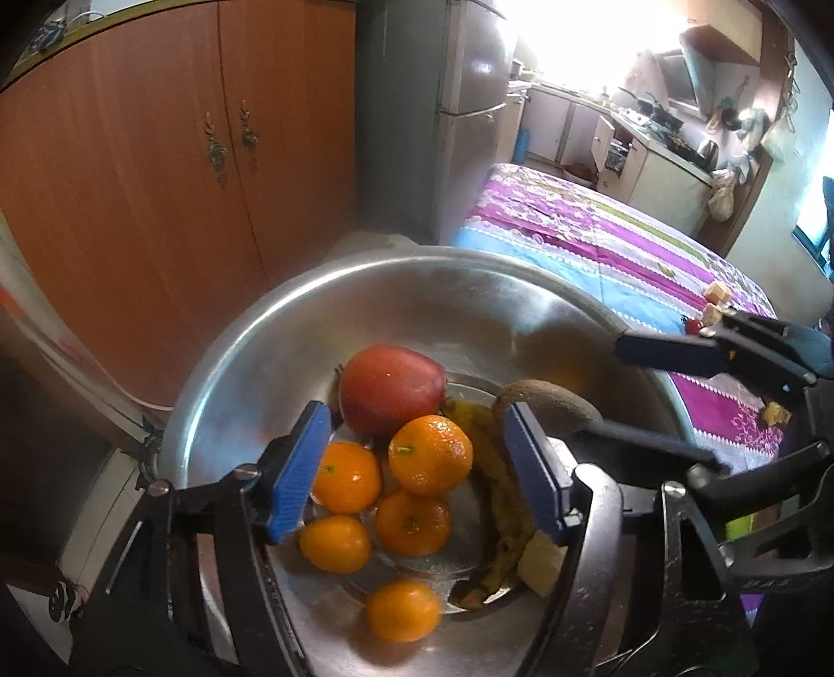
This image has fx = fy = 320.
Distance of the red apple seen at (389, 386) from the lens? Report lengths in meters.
Depth: 0.174 meters.
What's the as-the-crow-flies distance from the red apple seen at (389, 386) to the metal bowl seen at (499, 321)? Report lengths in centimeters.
10.0 centimeters
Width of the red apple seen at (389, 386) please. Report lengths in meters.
roughly 0.061 meters
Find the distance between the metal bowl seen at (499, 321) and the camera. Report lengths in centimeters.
Roughly 22.6 centimeters from the viewpoint.
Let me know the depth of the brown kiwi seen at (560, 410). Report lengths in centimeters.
Its depth is about 15.8 centimeters.
